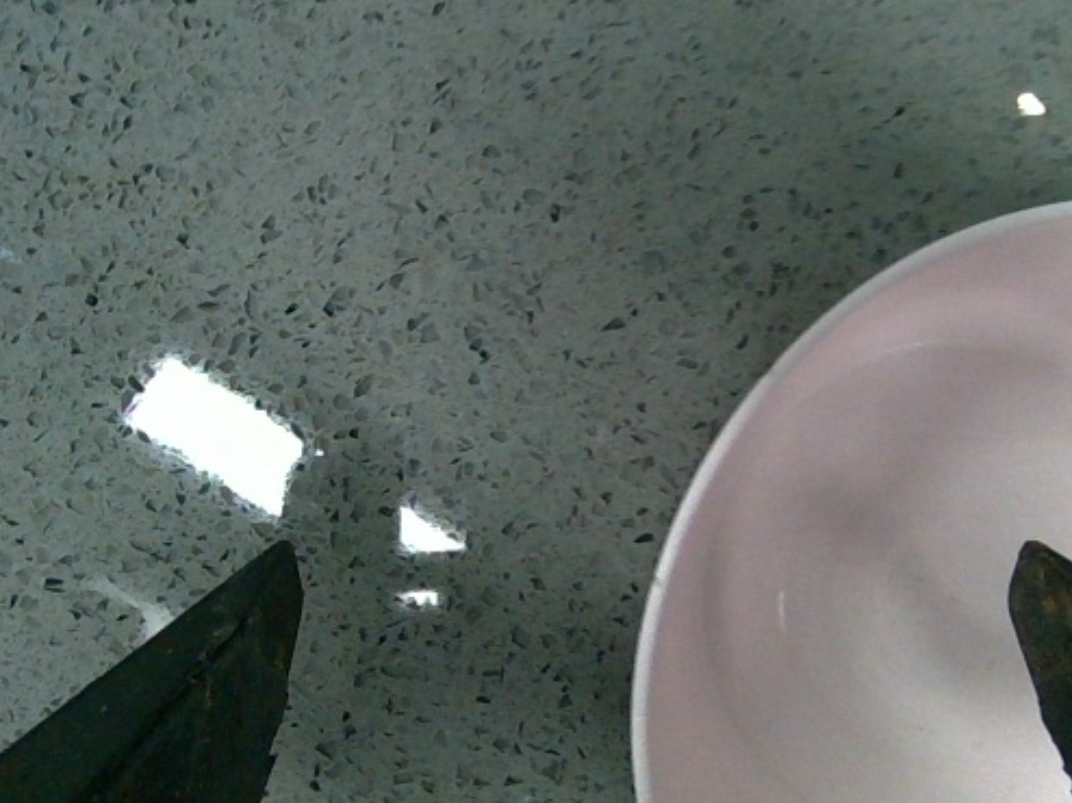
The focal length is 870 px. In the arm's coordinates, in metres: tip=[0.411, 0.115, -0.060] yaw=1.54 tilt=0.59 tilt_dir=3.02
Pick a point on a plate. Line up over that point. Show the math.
Plate: pixel (1047, 380)
Spot straight below the gripper: (604, 530)
Gap right in the image: about 0.068 m
Gap up in the image: about 0.024 m
Image right, in the arm's axes = (cos(yaw), sin(yaw)) = (cos(1.54), sin(1.54)) = (0.031, 1.000)
Image up, in the arm's axes = (-sin(yaw), cos(yaw)) = (-1.000, 0.031)
Move = gap right * image right + gap up * image up = 0.068 * (0.031, 1.000) + 0.024 * (-1.000, 0.031) = (-0.022, 0.069) m
Target = tip + move = (0.411, 0.115) + (-0.022, 0.069) = (0.389, 0.184) m
Length of the move = sqrt((-0.022)^2 + 0.069^2) = 0.072 m
Already lined up (within 0.02 m)? 0.072 >= 0.02, so no
